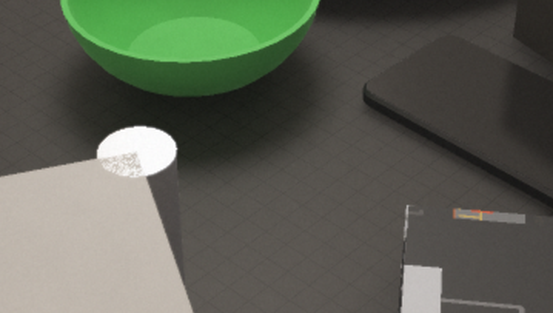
Q: How far into the scene is the point at (284,45), counting from the camera, in inches? Use a full sentence.
A: From the viewpoint of this photo, the point at (284,45) is 22.2 inches away.
Q: What's the depth to the point at (407,100), in inches? Use a full sentence.
A: In this image, the depth of the point at (407,100) is roughly 22.8 inches.
Q: Find the real distance, not the image one, between the point at (284,45) and the point at (407,100). Measure in inches. Use a full sentence.
A: The point at (407,100) lies at a distance from the point at (284,45) of about 2.5 inches.
Q: At what distance from the camera does the point at (281,31) appear, in inches? Use a full sentence.
A: The scene depth at the point at (281,31) is 24.3 inches.
Q: I want to know how far the point at (473,100) is from the point at (39,3). Measure in inches. Use a full sentence.
A: Between the point at (473,100) and the point at (39,3), the distance is 9.4 inches.
